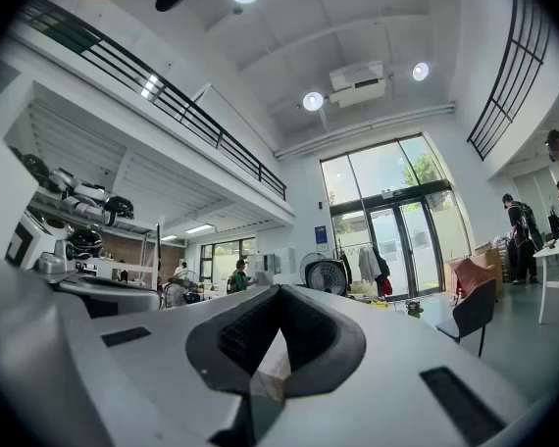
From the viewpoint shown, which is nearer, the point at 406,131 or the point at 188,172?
the point at 188,172

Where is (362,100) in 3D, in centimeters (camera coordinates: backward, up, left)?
(-293.2, 329.6, -223.3)

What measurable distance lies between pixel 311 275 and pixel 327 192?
3664 mm

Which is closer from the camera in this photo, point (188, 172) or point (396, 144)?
point (188, 172)

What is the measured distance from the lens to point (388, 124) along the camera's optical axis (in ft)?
10.442

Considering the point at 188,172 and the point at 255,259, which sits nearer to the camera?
the point at 188,172

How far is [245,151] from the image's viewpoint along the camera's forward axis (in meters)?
3.026

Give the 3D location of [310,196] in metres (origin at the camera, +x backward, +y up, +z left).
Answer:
(-4.223, 0.785, -0.901)

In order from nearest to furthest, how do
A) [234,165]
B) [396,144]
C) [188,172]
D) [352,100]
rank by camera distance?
[188,172], [234,165], [352,100], [396,144]

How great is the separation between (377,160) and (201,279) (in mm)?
8040

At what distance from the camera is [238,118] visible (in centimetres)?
325.1

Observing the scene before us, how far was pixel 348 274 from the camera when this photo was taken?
294.0cm

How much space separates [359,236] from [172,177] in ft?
14.011

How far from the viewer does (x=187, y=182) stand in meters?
2.353

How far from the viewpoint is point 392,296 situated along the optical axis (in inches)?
110.20

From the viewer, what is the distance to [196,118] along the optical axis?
1995mm

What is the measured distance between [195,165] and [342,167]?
401.6 cm

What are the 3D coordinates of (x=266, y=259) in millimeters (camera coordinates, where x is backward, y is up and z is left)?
(-3898, -953, 352)

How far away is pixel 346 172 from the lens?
13.327ft

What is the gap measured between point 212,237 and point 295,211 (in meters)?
3.739

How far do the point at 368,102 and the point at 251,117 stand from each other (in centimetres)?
369.6

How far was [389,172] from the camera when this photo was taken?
343.4cm

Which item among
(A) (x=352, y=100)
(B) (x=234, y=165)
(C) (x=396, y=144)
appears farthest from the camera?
(C) (x=396, y=144)
